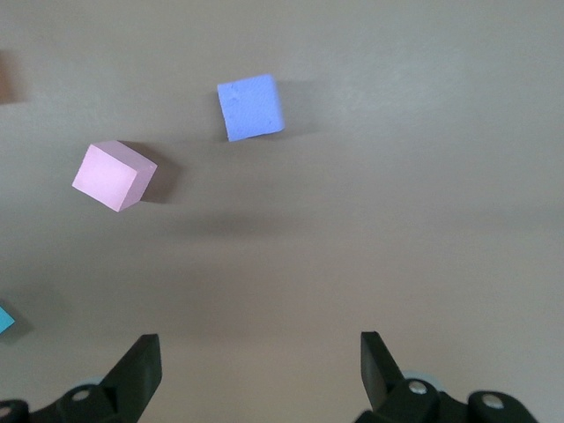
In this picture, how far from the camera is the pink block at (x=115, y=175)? About 0.398 m from the camera.
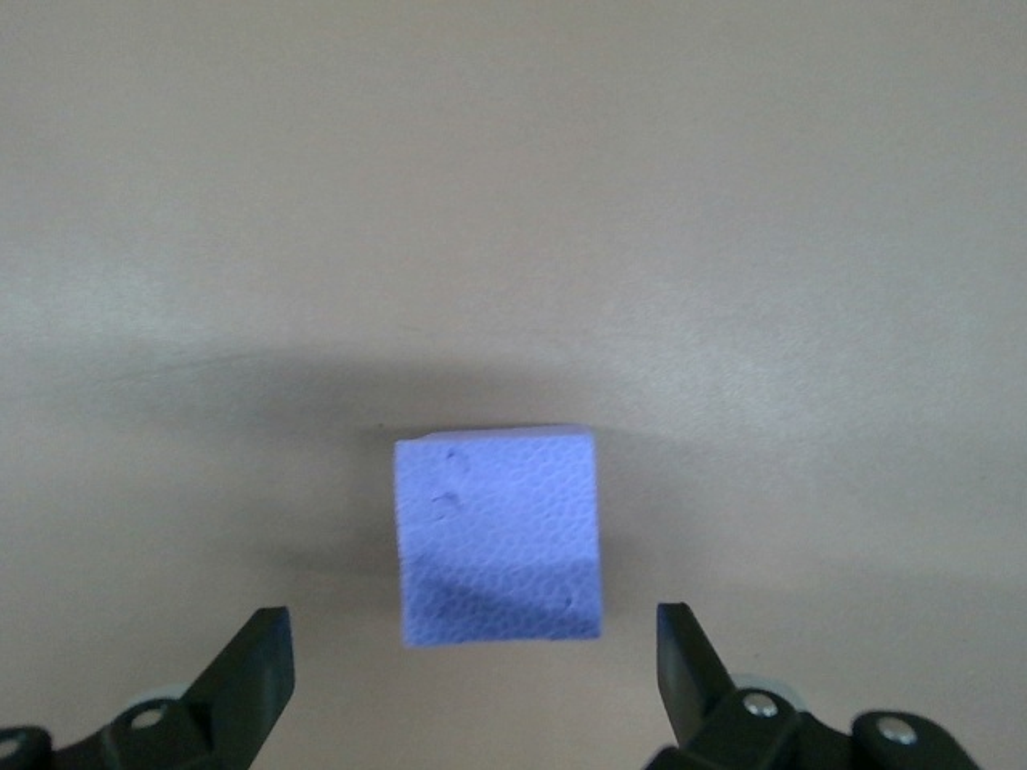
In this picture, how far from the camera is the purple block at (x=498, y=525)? About 0.181 m from the camera.
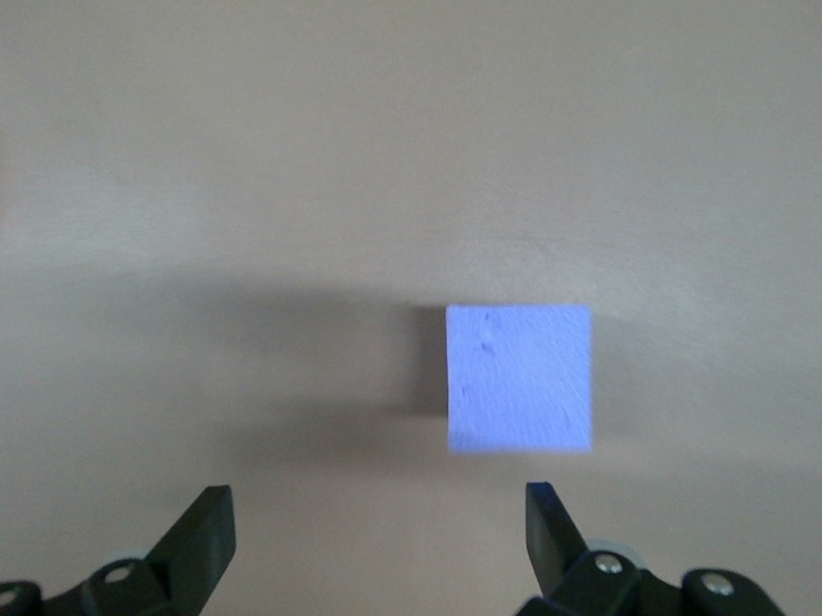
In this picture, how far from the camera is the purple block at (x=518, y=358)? About 0.203 m from the camera.
